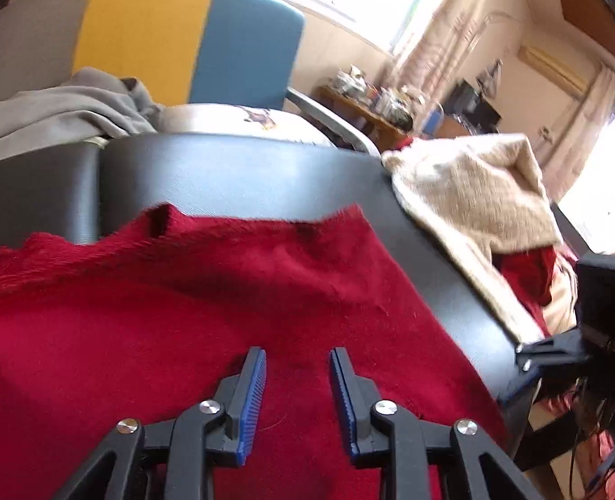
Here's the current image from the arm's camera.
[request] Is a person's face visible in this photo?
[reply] No, it is not.
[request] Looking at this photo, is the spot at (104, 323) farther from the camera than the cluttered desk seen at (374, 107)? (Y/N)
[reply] N
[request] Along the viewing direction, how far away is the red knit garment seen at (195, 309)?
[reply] roughly 14.3 cm
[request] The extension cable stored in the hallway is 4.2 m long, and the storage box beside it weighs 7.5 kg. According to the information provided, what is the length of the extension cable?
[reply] 4.2 m
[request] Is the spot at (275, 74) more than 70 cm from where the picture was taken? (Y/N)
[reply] Y
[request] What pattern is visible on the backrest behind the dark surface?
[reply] It has broad vertical blocks of different colours, including yellow and blue.
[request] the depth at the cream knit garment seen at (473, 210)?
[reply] roughly 43.5 cm
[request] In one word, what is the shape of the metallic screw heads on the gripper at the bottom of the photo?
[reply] Round
